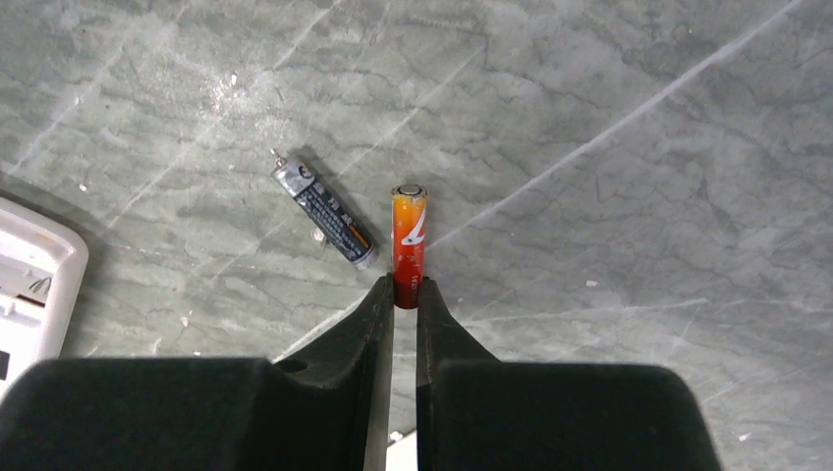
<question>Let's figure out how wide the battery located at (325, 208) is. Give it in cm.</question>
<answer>1.0 cm</answer>
